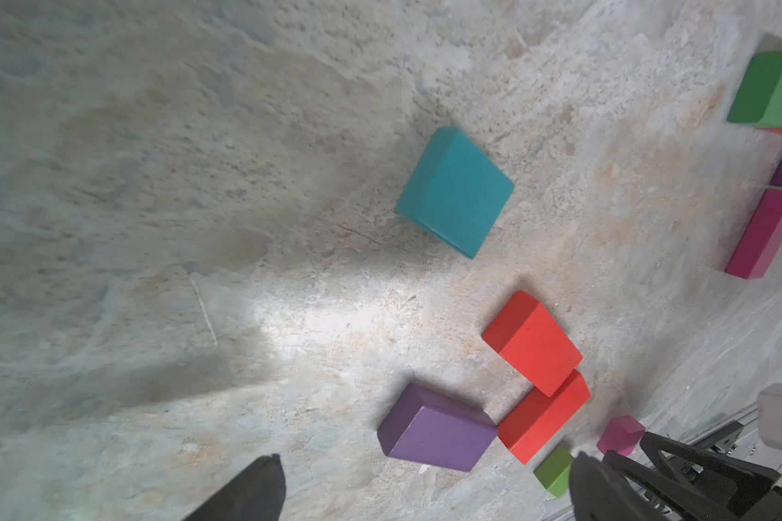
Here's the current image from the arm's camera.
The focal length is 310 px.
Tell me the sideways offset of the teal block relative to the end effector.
0.8 centimeters right
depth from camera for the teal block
9.9 centimeters
